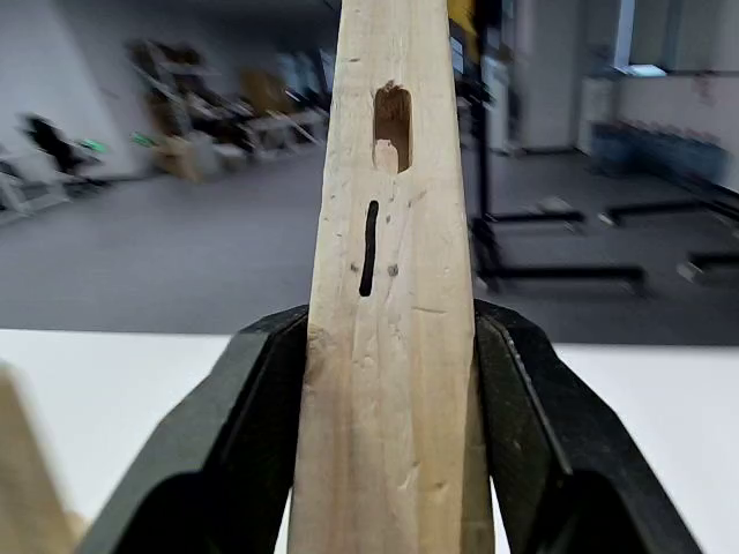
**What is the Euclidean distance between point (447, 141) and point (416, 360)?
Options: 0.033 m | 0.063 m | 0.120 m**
0.063 m

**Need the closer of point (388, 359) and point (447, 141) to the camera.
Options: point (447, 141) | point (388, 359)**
point (388, 359)

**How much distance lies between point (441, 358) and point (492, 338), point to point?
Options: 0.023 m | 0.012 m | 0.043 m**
0.012 m

